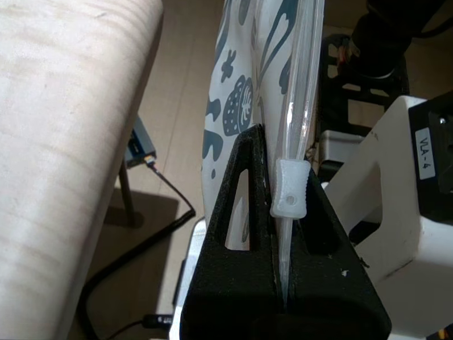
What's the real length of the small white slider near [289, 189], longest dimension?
0.6 inches

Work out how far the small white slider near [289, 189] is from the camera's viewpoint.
3.6 inches

